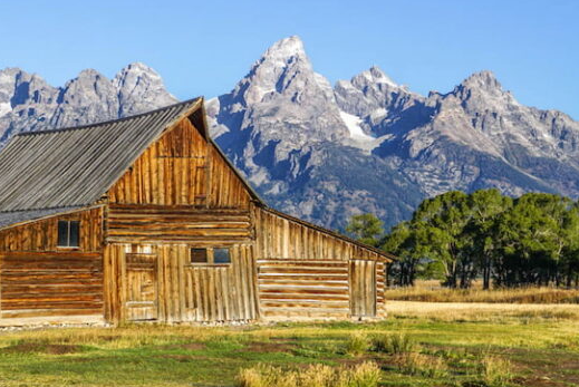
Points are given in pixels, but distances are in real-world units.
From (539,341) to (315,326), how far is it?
11.6 m

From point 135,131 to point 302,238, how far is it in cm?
887

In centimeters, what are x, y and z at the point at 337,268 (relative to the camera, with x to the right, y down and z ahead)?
(215, 336, 4941)

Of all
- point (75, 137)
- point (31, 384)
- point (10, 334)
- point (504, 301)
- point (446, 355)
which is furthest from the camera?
point (504, 301)

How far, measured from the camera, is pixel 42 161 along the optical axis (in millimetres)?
52116

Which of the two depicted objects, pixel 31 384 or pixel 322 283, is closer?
pixel 31 384

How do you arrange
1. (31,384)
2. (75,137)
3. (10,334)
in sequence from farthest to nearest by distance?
(75,137) → (10,334) → (31,384)

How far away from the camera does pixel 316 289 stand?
1921 inches

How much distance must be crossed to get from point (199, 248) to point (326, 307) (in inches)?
263

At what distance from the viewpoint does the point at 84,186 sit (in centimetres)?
4541

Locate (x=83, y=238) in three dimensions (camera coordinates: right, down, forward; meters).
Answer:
(-8.14, 1.77, 42.81)

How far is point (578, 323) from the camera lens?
4232 cm

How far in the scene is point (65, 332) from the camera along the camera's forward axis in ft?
118

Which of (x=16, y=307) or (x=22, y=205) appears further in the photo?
(x=22, y=205)

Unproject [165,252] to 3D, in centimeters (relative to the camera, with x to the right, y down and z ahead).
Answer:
(-513, 245, 4509)

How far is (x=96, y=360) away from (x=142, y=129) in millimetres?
21807

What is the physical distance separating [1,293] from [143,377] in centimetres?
1779

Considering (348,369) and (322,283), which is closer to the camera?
(348,369)

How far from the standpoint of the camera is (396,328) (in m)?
41.1

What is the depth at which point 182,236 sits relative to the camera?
4560 cm

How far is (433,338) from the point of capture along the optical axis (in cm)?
3543

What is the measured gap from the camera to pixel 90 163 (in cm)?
4772

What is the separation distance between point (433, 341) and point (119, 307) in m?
14.6
